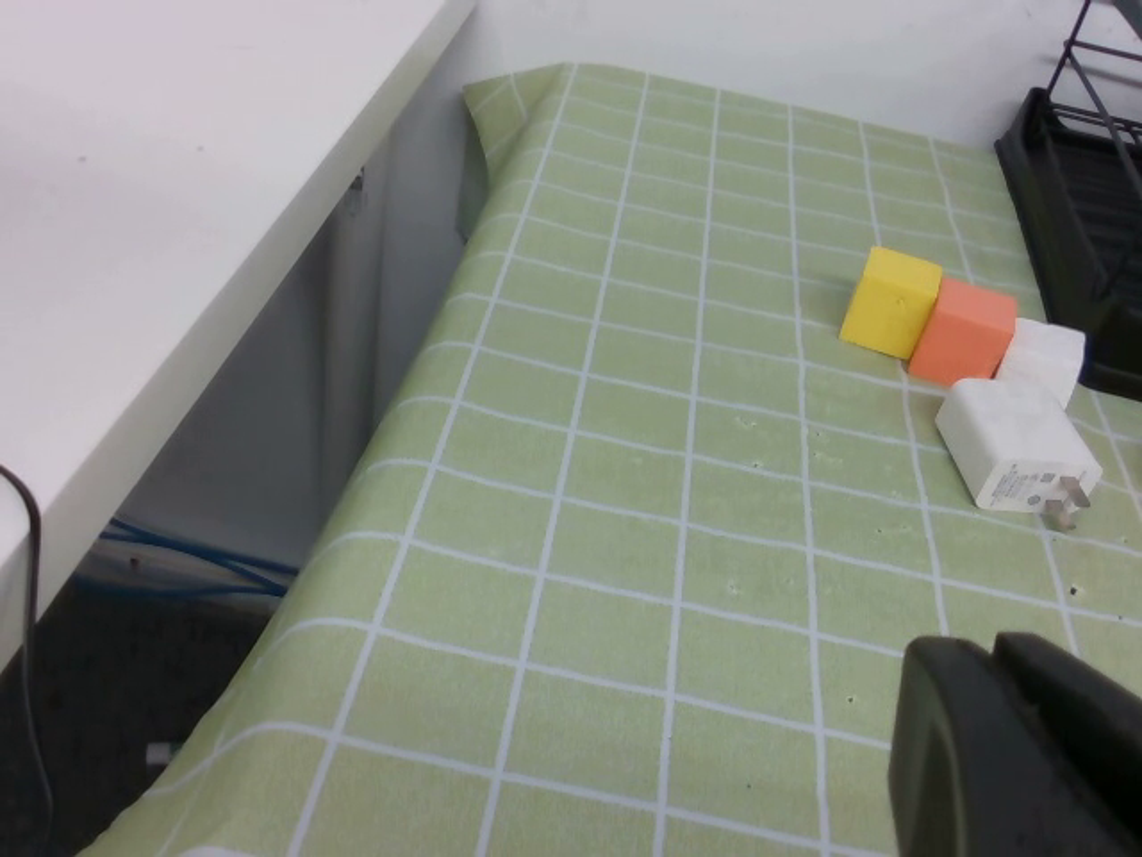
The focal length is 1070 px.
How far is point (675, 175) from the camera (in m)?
0.619
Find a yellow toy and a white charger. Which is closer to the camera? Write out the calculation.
Yellow toy: pixel (894, 299), depth: about 49.6 cm
White charger: pixel (1012, 441), depth: about 43.0 cm
Depths: 43.0 < 49.6
Closer: white charger
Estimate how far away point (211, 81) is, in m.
0.578
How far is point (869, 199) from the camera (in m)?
0.636
